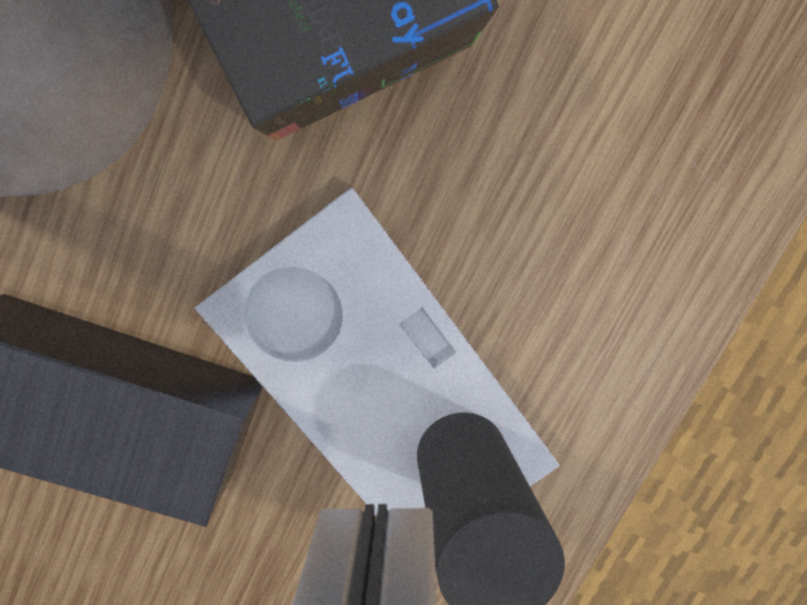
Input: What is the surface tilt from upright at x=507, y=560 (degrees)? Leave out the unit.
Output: 90
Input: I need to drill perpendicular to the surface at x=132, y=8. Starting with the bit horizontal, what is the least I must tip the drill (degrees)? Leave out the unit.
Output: 0
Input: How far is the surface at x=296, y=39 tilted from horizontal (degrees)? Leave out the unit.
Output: 0
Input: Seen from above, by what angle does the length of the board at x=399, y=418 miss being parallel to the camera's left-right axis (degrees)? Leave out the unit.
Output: 53
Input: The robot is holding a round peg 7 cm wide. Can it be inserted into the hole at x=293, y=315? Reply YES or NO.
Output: NO
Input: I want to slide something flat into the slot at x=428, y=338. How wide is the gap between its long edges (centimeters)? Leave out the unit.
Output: 1
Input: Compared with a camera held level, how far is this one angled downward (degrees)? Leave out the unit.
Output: 77
